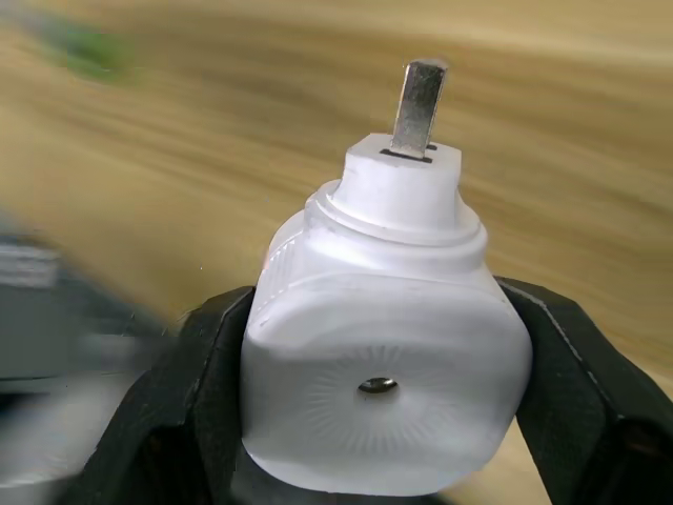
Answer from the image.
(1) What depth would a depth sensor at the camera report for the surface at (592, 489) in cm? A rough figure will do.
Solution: Somewhere near 6 cm.
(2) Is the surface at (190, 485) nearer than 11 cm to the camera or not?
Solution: yes
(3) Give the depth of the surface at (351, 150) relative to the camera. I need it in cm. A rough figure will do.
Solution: About 8 cm from the camera.
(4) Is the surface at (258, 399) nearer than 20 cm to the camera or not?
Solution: yes
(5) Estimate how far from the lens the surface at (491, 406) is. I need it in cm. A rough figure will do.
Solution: Looks like 8 cm.
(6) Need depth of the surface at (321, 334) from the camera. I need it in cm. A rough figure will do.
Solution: Approximately 7 cm.
